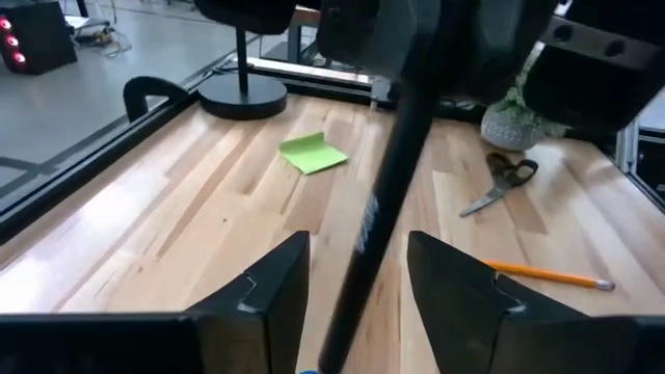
(1) Up or down relative to the camera picture to get the arm pointing at the pencil? Reply in plain English.
Solution: Go down to aim at the pencil.
(2) What's the depth of the pencil in this frame? Reply in plain English.
Solution: Roughly 34 cm from the viewpoint.
(3) Would the gripper have to move left or right to meet the pencil? Reply in plain English.
Solution: Right.
